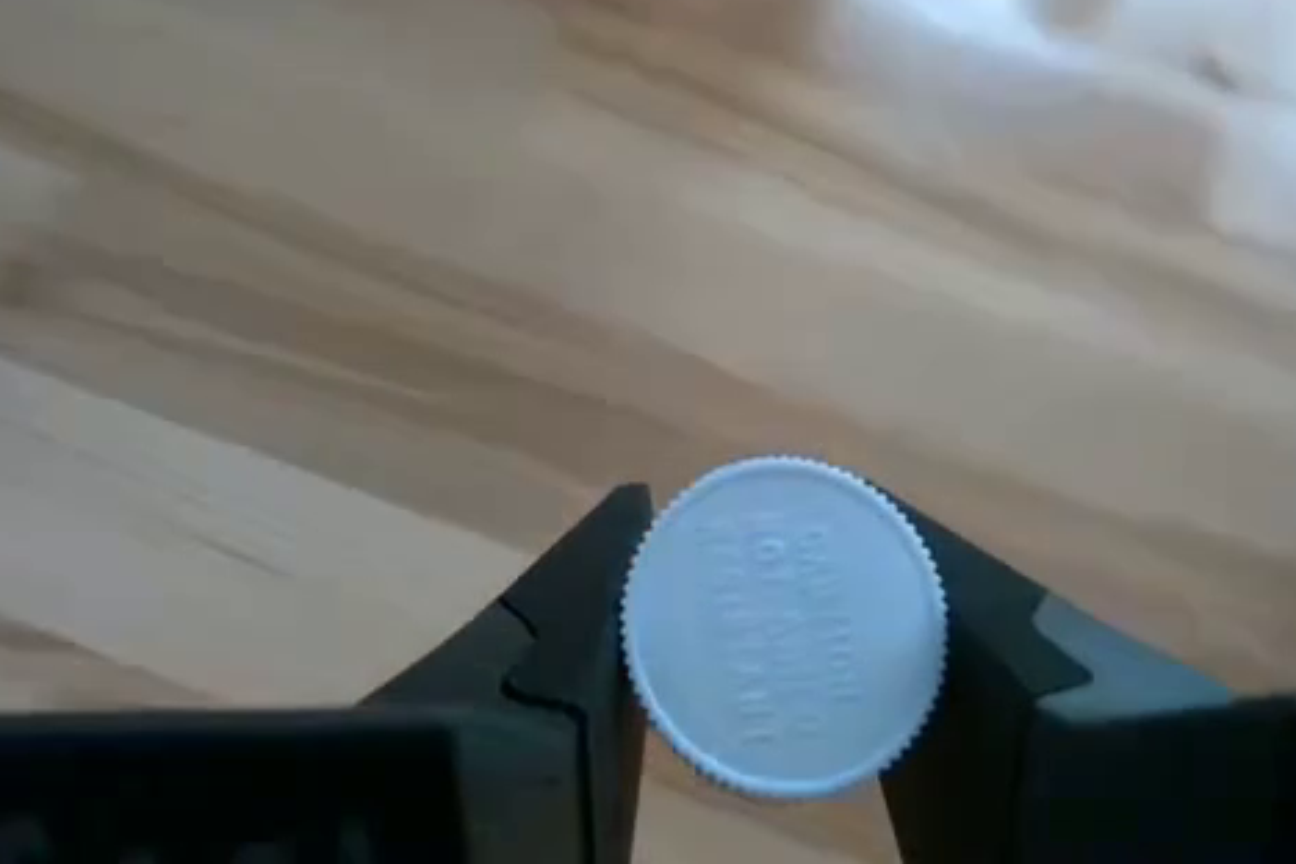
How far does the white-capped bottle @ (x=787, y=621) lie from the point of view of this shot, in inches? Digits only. 2.8
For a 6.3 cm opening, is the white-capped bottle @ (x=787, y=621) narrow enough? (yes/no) yes
